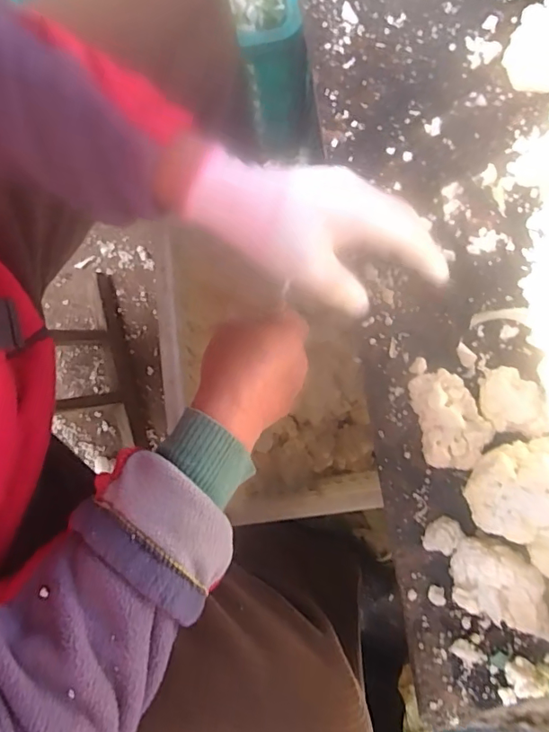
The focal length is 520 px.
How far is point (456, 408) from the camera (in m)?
0.378
